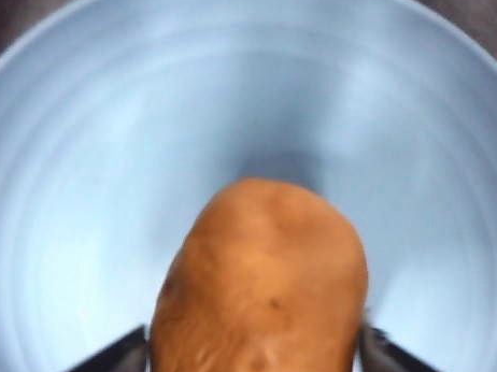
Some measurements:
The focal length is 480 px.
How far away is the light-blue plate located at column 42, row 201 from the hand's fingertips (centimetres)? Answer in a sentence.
It's 8.0 centimetres.

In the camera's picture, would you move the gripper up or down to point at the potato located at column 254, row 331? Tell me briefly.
In the picture, up.

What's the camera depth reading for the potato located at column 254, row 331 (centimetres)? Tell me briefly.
Roughly 10.3 centimetres.

